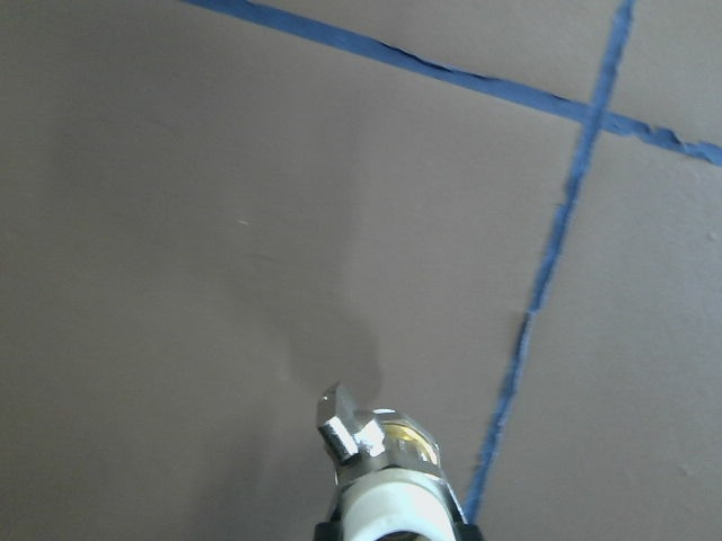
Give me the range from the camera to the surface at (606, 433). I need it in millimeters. approx. 280 mm
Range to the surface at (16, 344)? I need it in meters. approx. 0.260 m
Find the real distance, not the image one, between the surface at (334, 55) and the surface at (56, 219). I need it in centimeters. approx. 15.9 cm
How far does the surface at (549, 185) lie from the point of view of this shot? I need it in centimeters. approx. 27.1 cm
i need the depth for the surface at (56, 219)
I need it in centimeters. approx. 25.8 cm
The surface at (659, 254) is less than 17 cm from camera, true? no
